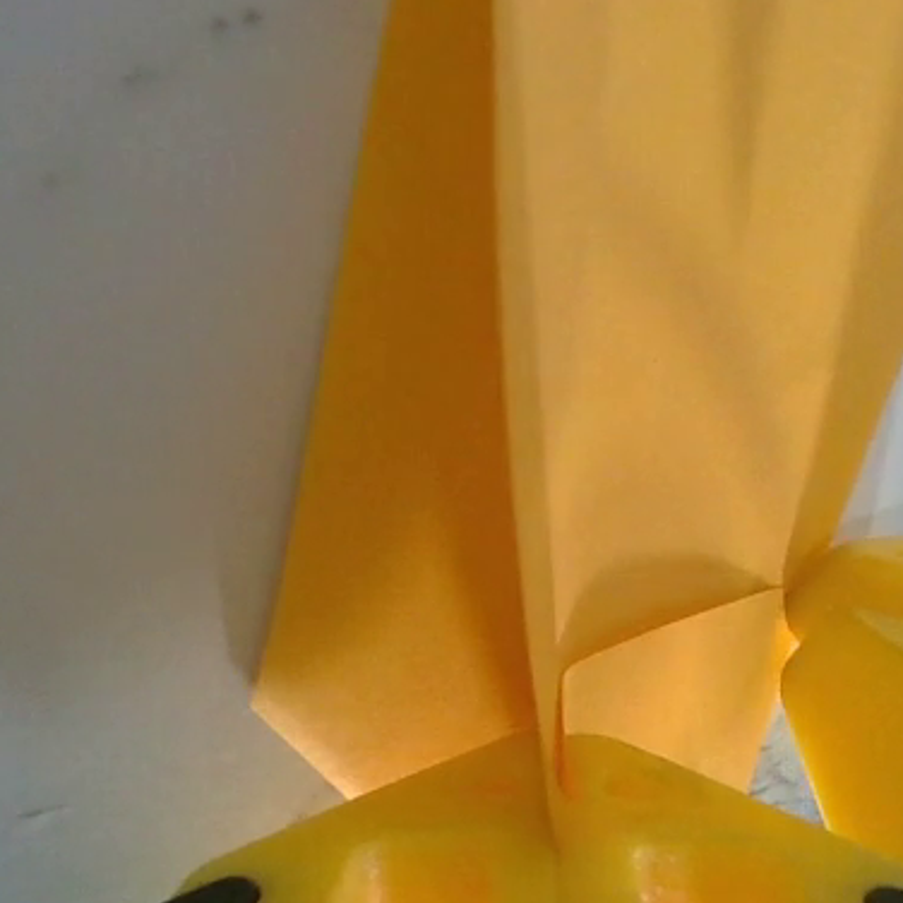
Q1. does the thin orange-yellow paper sheet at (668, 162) fall within 1in of gripper tips
A1. no

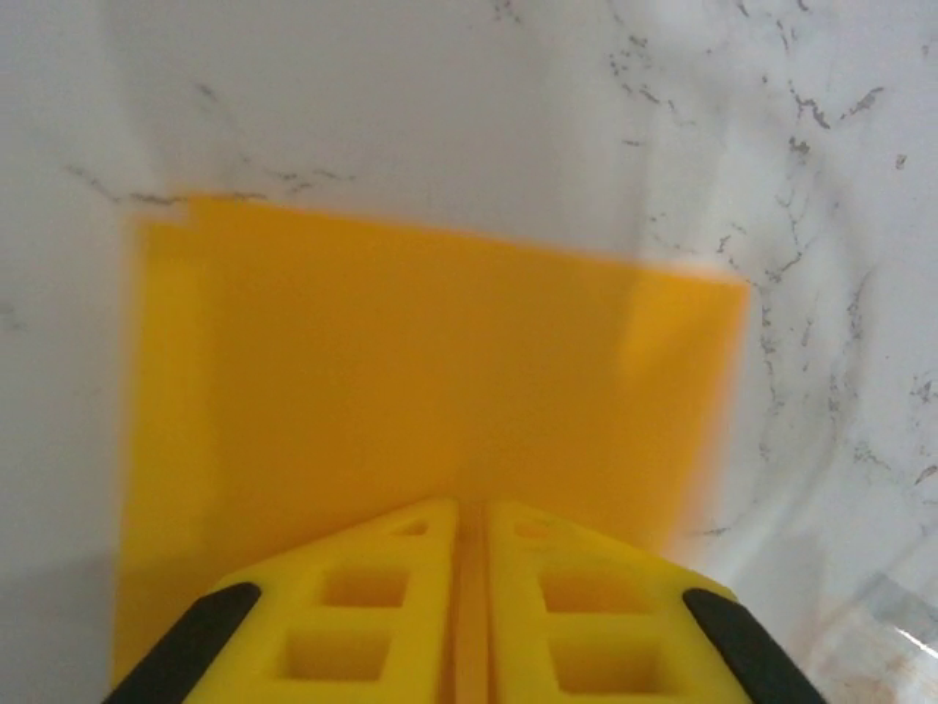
Q2. does the thin orange-yellow paper sheet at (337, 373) fall within 4in of gripper tips
A2. yes

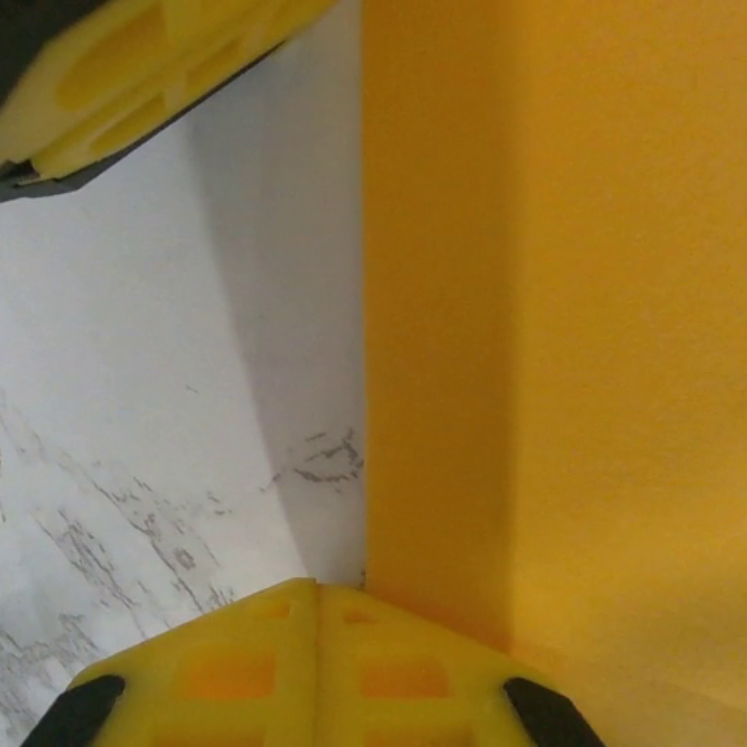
Q3. does the thin orange-yellow paper sheet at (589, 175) fall within 1in of gripper tips
A3. no

